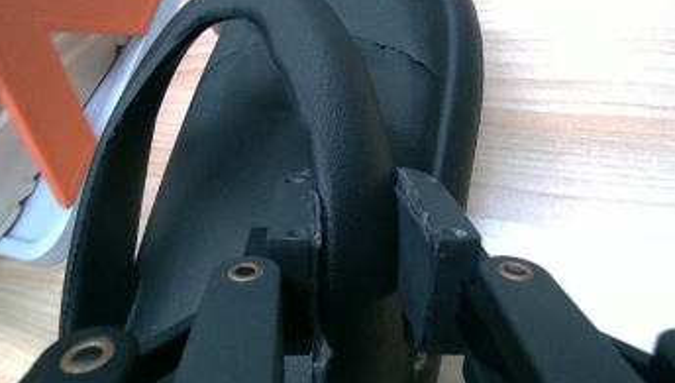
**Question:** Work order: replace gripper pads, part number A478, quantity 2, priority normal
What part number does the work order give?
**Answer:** A478

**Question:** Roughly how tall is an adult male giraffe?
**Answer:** An adult male giraffe is roughly 5 to 6 metres tall.

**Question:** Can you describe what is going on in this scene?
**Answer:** A black gripper with two padded jaws is closed around the strap of a black, leather-like item. The item rests on a pale surface with a wood grain. Something orange and some whitish items are at the upper left.

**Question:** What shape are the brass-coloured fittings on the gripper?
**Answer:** Round, like rings

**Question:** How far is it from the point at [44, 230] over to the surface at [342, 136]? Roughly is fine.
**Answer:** 20 centimetres

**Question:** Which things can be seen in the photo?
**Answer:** Black gripper, black strapped item, orange object, whitish items, wood-grain surface

